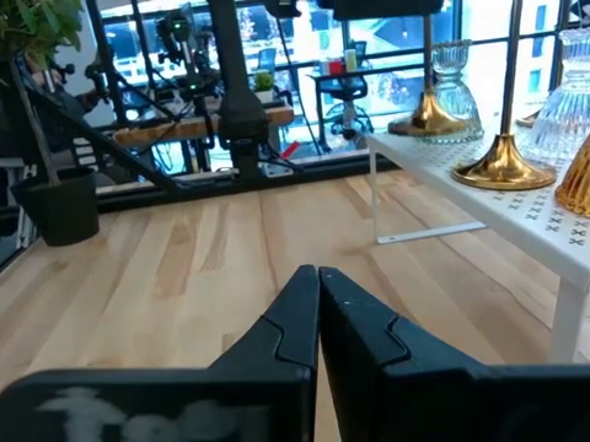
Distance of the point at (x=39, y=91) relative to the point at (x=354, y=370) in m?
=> Approximately 0.701 m
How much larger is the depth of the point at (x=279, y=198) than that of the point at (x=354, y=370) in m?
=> Approximately 0.632 m
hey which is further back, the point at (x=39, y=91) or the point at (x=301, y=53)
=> The point at (x=301, y=53)
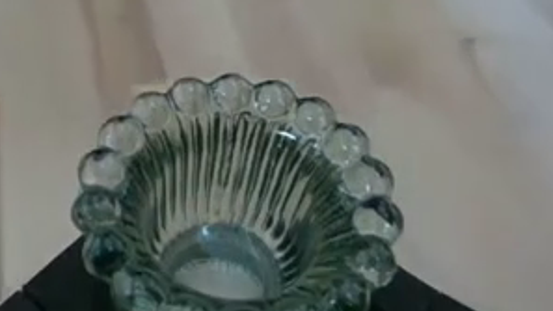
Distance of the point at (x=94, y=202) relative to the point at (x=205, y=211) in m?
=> Approximately 0.029 m
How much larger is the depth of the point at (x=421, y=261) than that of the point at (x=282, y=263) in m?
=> Approximately 0.091 m
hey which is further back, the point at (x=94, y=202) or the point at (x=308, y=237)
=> The point at (x=308, y=237)
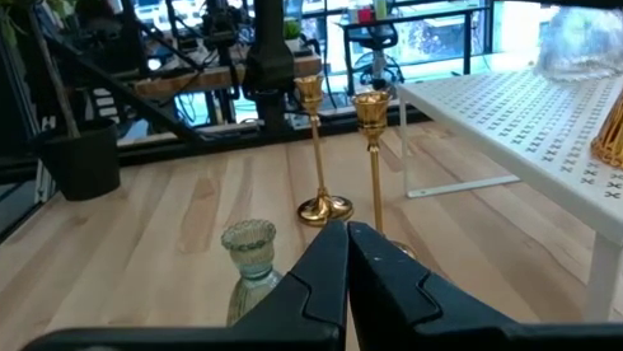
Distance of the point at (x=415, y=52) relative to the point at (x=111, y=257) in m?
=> Approximately 3.531 m
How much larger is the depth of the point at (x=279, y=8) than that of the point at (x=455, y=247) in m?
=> Approximately 0.251 m
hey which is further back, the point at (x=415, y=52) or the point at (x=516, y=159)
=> The point at (x=415, y=52)
